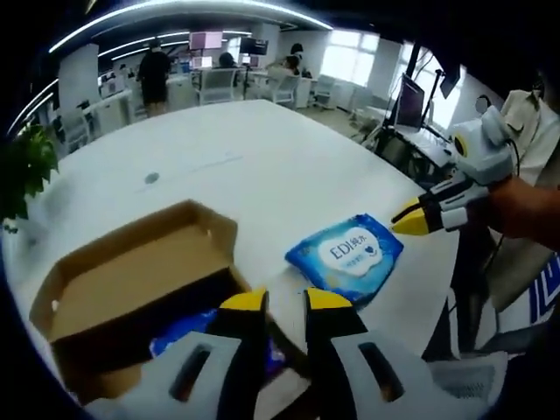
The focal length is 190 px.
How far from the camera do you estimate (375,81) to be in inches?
129.58

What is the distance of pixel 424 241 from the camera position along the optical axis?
33.1 cm

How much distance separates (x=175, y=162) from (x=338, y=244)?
41.9cm

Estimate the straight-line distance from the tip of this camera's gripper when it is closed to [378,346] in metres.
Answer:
0.084

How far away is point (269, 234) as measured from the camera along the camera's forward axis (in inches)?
11.53

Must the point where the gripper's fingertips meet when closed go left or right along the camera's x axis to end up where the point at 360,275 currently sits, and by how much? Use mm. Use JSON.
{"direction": "right", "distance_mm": 97}

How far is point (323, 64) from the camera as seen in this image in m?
3.770

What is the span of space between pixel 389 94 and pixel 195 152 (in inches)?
180.74

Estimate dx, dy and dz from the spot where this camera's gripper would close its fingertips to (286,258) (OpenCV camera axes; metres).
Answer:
(0.002, 0.015, 0.112)

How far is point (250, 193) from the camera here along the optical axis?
1.157 ft

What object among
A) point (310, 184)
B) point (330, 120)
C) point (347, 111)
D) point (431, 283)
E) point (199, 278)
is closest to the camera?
point (199, 278)

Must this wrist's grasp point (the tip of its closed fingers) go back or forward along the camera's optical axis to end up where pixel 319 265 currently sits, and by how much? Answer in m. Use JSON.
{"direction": "forward", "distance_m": 0.094}

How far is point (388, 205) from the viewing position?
402mm

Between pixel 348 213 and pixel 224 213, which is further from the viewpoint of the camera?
pixel 348 213

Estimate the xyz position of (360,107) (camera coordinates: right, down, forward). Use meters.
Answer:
(1.814, -2.500, 3.811)

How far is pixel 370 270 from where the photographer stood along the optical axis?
0.728 ft

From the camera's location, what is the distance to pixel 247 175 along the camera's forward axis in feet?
1.296

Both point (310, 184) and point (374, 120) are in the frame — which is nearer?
point (310, 184)

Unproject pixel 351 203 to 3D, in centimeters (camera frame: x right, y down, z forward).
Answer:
(13.9, -1.1, 38.1)

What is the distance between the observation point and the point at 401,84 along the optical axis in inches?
19.30

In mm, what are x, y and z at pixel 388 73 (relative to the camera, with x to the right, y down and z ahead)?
(2404, -3180, 2956)

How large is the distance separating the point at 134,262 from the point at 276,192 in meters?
0.289

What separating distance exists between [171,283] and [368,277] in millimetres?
227

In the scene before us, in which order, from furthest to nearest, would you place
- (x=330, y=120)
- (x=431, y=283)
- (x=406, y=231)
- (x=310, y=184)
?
(x=330, y=120), (x=310, y=184), (x=431, y=283), (x=406, y=231)

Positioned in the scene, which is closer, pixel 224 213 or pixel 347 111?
pixel 224 213

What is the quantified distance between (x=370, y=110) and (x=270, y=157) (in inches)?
81.63

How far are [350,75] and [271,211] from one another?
4997 mm
